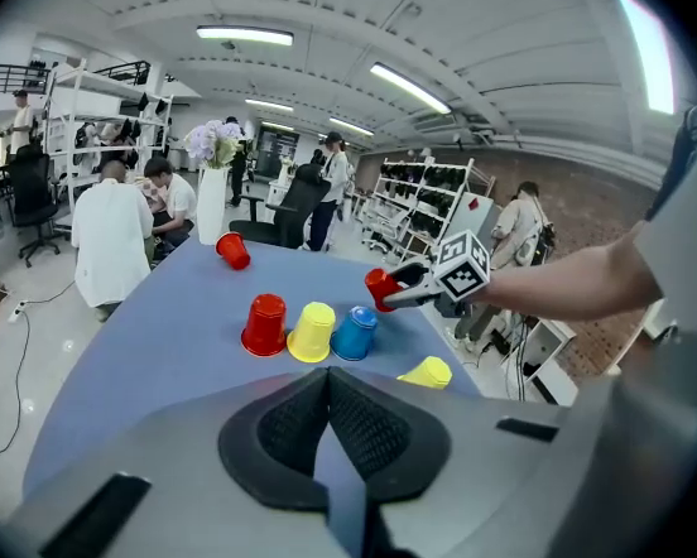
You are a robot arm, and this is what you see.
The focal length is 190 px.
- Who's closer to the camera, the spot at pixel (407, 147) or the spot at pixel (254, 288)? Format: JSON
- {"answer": "spot at pixel (254, 288)"}
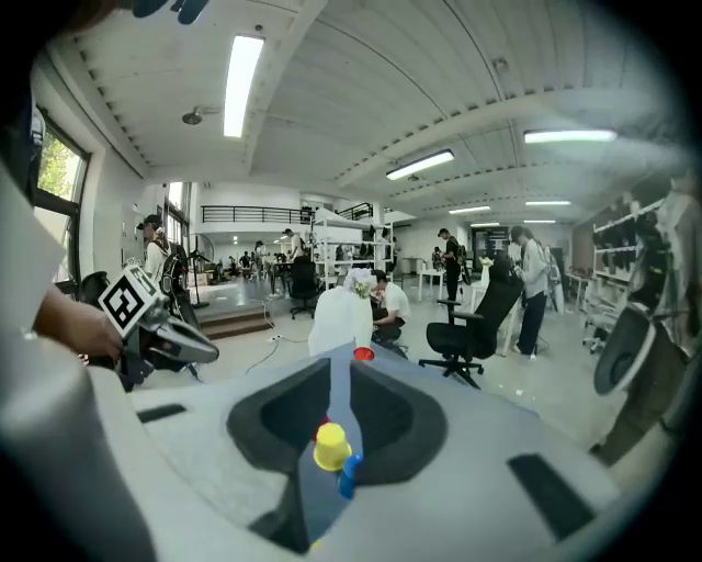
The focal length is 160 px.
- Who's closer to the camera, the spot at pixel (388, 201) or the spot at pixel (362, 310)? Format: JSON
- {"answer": "spot at pixel (362, 310)"}
